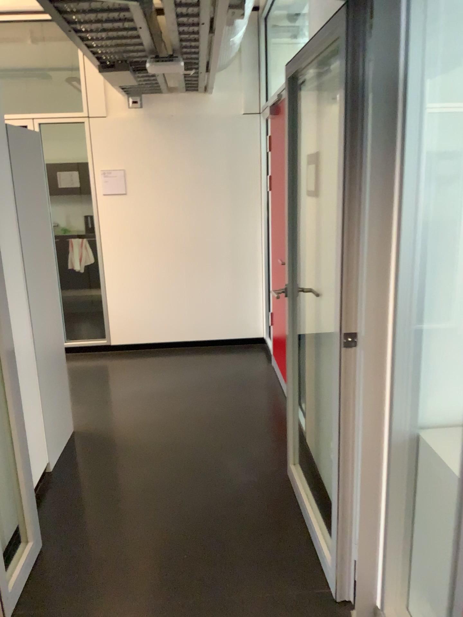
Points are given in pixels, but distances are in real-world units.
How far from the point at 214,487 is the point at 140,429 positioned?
2.79 ft

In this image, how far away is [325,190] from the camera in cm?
235

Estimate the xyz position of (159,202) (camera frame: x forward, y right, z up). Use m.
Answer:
(4.71, -0.65, 0.91)

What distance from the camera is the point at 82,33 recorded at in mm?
2523

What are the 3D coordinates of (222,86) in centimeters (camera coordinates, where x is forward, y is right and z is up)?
(451, -8, 188)

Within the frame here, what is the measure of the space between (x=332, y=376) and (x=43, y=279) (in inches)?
65.1

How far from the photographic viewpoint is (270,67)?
450 cm

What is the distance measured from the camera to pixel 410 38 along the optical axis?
55.9 inches

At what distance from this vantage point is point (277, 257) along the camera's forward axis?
3988 millimetres

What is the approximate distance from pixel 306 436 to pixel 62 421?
1.49 metres

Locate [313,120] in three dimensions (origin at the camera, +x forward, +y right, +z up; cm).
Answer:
(234, 38, 82)

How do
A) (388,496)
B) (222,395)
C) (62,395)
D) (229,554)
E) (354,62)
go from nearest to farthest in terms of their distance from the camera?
(354,62) < (388,496) < (229,554) < (62,395) < (222,395)

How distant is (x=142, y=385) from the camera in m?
4.12

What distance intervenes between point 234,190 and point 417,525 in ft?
11.8

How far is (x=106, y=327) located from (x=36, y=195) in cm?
243

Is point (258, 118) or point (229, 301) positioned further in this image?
point (229, 301)

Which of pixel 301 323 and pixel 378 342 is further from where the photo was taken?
pixel 301 323

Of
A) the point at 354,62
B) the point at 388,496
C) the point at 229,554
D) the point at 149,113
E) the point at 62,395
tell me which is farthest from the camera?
the point at 149,113

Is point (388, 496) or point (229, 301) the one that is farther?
point (229, 301)

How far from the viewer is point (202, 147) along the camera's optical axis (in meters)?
4.62

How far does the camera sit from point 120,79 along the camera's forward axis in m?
3.45

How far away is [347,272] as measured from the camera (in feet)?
5.58

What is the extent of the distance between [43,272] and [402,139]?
82.2 inches
